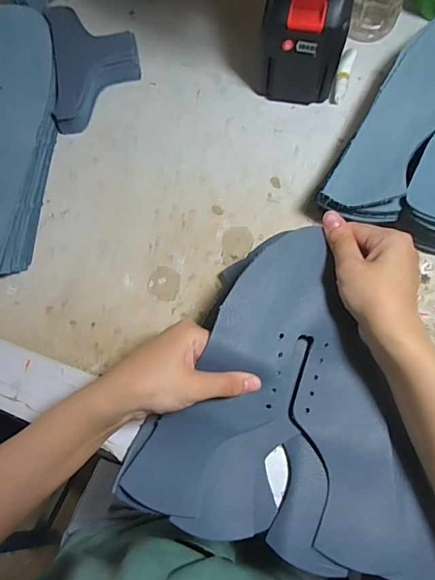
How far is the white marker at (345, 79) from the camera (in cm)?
44.1
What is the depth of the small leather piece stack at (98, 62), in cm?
45.5
